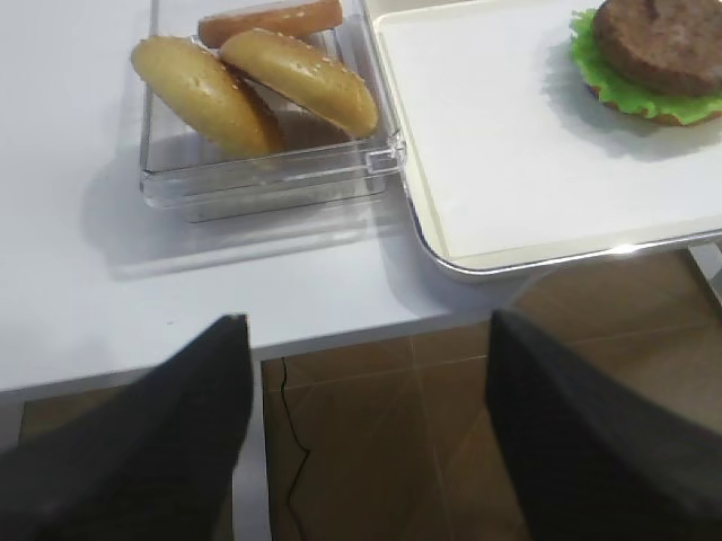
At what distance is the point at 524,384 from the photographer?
0.098 meters

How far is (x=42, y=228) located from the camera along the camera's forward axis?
0.341 meters

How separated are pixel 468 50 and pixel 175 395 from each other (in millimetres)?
391

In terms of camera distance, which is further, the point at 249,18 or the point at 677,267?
the point at 677,267

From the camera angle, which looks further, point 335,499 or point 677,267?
point 677,267

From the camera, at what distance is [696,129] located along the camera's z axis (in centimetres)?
36.4

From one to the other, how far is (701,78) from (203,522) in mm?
364

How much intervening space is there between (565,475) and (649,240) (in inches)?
10.41

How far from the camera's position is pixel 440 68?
409 mm

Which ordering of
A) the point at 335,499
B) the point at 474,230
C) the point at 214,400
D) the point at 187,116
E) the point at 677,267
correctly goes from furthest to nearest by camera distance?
the point at 677,267, the point at 335,499, the point at 474,230, the point at 187,116, the point at 214,400

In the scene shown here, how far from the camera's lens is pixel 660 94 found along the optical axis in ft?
1.158

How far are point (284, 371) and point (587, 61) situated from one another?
90.4 centimetres

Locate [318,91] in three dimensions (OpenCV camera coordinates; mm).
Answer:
(-22, -79, 284)

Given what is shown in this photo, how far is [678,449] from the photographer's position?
0.065m

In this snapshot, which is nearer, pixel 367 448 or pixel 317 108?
pixel 317 108

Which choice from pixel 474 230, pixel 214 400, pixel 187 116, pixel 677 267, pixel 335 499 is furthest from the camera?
pixel 677 267

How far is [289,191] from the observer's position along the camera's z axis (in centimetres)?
31.2

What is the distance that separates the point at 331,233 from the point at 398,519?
2.590 ft

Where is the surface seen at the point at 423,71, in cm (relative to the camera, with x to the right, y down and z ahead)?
(4.5, -12.8, 40.8)

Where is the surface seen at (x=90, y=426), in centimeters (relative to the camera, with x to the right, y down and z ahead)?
(-3.6, 2.4, 7.3)

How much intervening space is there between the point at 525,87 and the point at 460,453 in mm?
796

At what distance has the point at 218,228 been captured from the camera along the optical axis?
0.338 metres

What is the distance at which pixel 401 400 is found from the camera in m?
1.074
